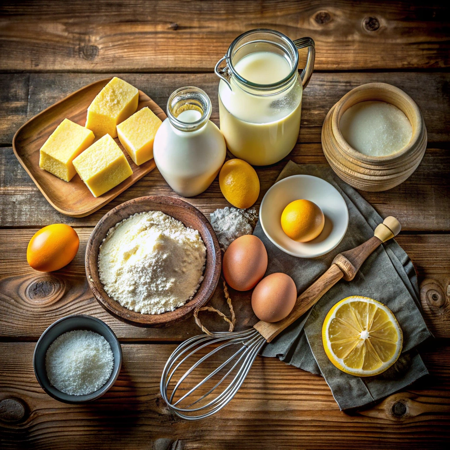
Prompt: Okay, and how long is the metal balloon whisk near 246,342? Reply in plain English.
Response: Probably 28.4 centimetres.

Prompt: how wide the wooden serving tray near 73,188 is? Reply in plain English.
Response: roughly 13.9 centimetres

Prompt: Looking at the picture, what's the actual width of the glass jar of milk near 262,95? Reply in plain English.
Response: 7.8 centimetres wide.

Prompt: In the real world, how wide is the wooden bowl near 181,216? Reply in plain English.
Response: I'd say 12.8 centimetres.

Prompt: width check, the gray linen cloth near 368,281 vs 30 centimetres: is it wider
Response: No

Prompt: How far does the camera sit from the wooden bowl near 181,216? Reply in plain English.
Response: 62.5 centimetres, roughly.

